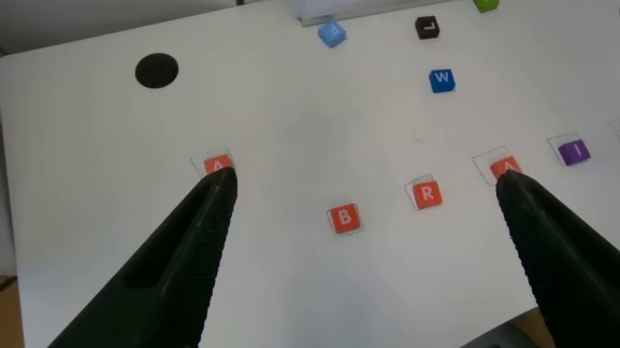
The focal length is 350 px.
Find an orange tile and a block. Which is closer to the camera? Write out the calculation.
Orange tile: pixel (345, 214), depth ≈ 42.7 cm
Block: pixel (426, 23), depth ≈ 52.3 cm
Comparison: 42.7 < 52.3
Answer: orange tile
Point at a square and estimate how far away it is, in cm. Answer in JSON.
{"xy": [443, 82], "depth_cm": 49.6}
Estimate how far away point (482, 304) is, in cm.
42.2
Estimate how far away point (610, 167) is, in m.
0.496
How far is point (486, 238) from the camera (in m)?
0.448
